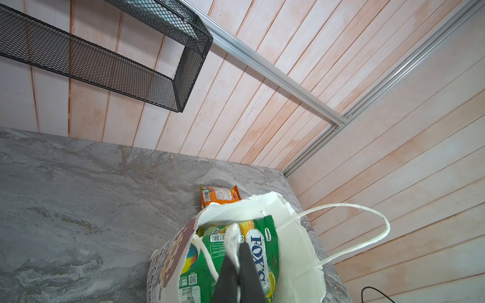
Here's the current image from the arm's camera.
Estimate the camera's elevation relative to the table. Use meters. 0.428
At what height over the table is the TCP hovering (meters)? 0.344
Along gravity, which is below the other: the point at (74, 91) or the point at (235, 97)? point at (74, 91)
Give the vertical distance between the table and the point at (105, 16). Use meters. 0.287
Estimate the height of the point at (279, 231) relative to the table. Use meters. 0.227
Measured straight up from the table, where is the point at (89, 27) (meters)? 0.259
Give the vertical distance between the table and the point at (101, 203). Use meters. 0.000
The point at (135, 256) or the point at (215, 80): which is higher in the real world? point at (215, 80)
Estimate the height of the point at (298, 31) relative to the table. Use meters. 0.467
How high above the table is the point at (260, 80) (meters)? 0.322
